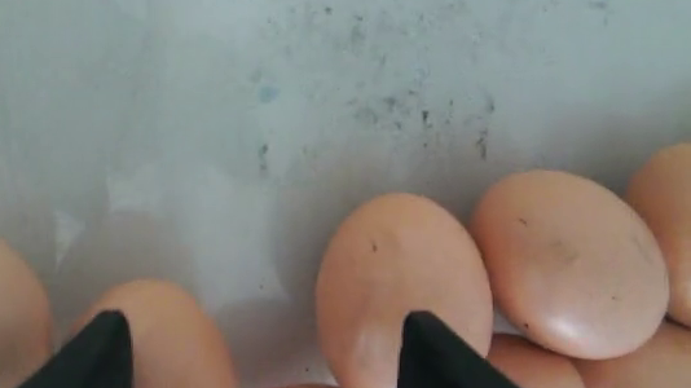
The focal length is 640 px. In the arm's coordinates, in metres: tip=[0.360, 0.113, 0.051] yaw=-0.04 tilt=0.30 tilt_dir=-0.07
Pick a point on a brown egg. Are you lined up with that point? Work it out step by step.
Brown egg: at (400, 258)
Spot straight below the gripper: (212, 239)
Gap right in the picture ≈ 0.039 m
Gap up in the picture ≈ 0.005 m, ignoring height (the point only appears below the landing spot because of the viewpoint)
Picture right, in the arm's axes = (cos(yaw), sin(yaw)) = (cos(-0.04), sin(-0.04)) = (0.999, -0.040)
Picture up, in the arm's axes = (-sin(yaw), cos(yaw)) = (0.040, 0.999)
Move = gap right * picture right + gap up * picture up = 0.039 * (0.999, -0.040) + 0.005 * (0.040, 0.999) = (0.039, 0.003) m
New position = tip + move = (0.360, 0.113) + (0.039, 0.003) = (0.399, 0.116) m
Distance to move = sqrt(0.039^2 + 0.003^2) = 0.039 m
Lined up (within 0.02 m)? 0.039 >= 0.02, so no
